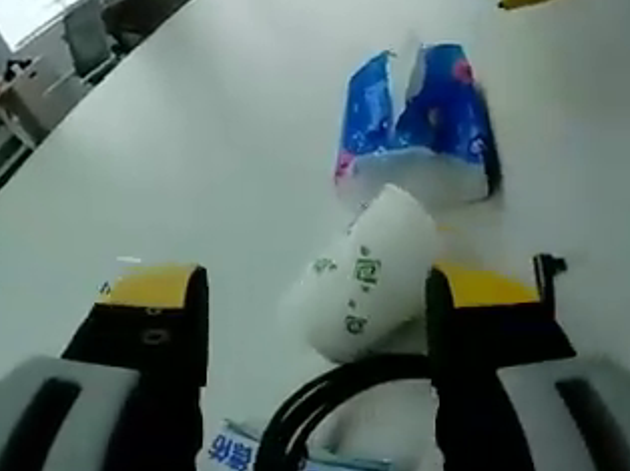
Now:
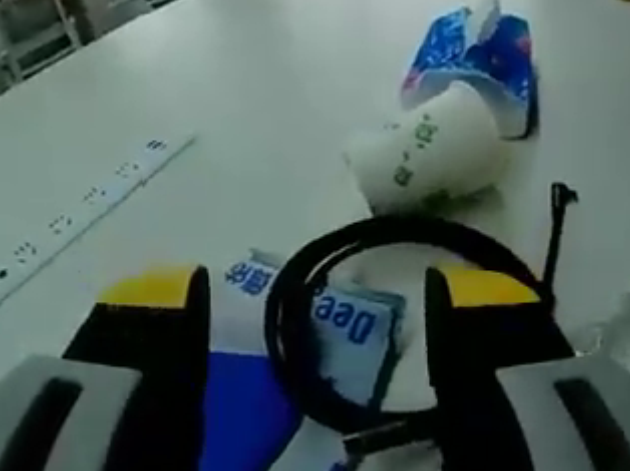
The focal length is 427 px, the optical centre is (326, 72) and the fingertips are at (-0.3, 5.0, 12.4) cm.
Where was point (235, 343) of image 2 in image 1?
out of view
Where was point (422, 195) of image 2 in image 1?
[385, 330]
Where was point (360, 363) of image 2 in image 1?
out of view
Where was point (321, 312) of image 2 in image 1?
out of view
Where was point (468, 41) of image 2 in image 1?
[396, 106]
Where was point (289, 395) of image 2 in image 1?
out of view
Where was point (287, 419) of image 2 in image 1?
out of view
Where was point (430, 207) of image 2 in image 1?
[399, 335]
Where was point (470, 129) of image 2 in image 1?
[415, 251]
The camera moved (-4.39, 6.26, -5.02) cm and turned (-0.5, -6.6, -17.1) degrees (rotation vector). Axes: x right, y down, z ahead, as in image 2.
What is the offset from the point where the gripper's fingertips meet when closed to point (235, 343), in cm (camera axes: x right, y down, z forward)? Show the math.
In image 1: out of view, so can't triangulate
Estimated depth ≈ 16.7 cm
Right of the camera ≈ -4.2 cm
Down from the camera ≈ 12.7 cm
From the fingertips = (right, down, depth) - fingertips = (-4.2, 12.7, 16.7) - (-0.3, 5.0, 12.4) = (-3.9, 7.7, 4.3) cm
Between the fingers? no
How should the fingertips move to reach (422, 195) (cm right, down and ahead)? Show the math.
In image 1: (385, 330)
Lens distortion: too large to triangulate
Estimated depth ≈ 22.8 cm
Right of the camera ≈ 5.4 cm
Down from the camera ≈ 6.9 cm
From the fingertips = (right, down, depth) - fingertips = (5.4, 6.9, 22.8) - (-0.3, 5.0, 12.4) = (5.7, 1.9, 10.4) cm
Between the fingers? no
